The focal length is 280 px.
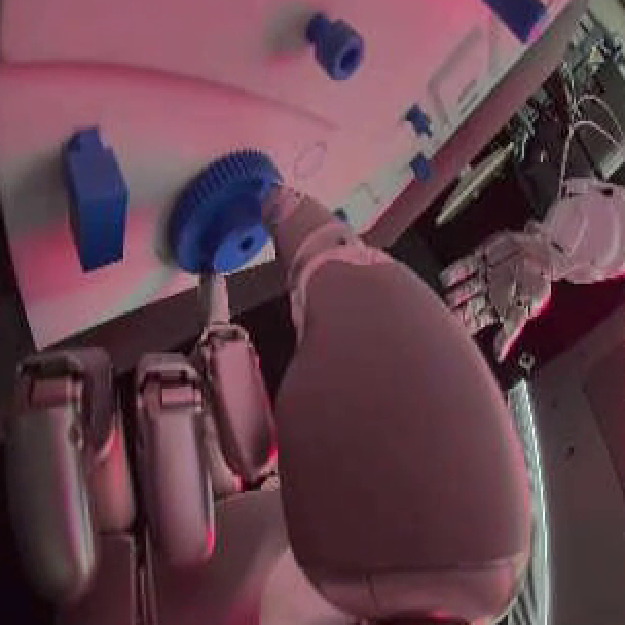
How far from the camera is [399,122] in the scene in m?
0.195

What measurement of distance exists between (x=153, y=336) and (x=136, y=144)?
156 millimetres

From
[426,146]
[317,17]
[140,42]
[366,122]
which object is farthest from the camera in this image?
[426,146]

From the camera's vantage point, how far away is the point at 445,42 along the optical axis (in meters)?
0.138

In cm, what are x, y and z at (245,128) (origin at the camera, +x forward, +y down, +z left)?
(9.8, -5.8, 2.5)

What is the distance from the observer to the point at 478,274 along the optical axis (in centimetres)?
31.3

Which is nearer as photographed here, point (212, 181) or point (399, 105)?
point (212, 181)

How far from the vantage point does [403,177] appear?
327 mm

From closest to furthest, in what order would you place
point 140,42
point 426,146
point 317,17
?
point 140,42, point 317,17, point 426,146

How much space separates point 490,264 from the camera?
305mm

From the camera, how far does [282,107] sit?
0.103 meters

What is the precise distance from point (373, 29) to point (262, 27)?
0.058 metres

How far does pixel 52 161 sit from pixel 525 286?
389mm

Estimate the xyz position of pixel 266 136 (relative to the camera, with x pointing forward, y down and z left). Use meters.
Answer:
(0.113, -0.062, 0.019)

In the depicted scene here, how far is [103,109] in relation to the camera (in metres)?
0.052

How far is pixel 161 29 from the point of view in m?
0.046

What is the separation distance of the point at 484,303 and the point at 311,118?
289 mm

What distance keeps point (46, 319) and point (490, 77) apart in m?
0.384

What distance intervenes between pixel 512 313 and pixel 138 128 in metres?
0.358

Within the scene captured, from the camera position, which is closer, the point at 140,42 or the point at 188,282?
the point at 140,42

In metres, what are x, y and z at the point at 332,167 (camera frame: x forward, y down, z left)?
(0.183, -0.080, -0.014)

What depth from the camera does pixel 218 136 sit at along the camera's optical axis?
0.092 m
